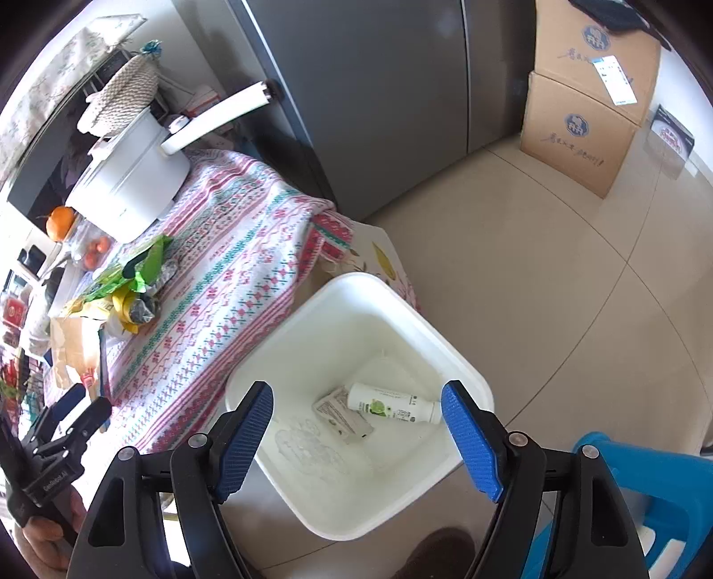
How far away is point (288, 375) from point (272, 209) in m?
0.215

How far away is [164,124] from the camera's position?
40.6 cm

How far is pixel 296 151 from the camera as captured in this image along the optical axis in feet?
1.556

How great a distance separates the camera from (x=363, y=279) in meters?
0.294

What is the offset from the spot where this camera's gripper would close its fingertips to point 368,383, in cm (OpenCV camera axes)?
(1.7, 9.2, 36.4)

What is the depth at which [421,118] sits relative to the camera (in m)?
0.455

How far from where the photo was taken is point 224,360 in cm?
25.3

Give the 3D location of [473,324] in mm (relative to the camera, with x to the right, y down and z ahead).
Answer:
(228, 22, 510)

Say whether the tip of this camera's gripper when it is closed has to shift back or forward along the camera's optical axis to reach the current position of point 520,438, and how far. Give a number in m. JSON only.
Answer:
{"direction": "back", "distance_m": 0.059}

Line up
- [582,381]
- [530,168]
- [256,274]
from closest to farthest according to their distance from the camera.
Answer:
[256,274]
[582,381]
[530,168]

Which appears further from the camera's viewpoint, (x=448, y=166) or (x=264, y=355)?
(x=448, y=166)

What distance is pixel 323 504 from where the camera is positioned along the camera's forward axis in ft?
0.803

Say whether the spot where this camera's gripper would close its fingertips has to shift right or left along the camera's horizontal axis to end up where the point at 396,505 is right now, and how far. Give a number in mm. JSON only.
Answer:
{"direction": "right", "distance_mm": 34}

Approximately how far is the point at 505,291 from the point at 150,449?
65.9 centimetres

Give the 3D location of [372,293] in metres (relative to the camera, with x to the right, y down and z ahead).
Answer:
(0.016, -0.021, 0.302)

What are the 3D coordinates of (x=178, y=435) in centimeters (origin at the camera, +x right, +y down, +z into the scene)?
(-21.0, 14.3, 24.7)

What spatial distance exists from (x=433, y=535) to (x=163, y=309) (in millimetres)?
580

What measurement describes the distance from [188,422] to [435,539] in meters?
0.465

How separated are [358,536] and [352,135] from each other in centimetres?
56.6

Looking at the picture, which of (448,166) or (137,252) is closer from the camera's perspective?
(137,252)

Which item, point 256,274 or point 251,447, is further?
point 256,274

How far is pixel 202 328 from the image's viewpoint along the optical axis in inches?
10.06

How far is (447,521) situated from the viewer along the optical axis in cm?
38.0

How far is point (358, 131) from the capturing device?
16.23 inches

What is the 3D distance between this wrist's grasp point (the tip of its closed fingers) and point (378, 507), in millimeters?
173

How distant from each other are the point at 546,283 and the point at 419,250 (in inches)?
11.91

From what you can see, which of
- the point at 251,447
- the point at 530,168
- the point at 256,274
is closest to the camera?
the point at 251,447
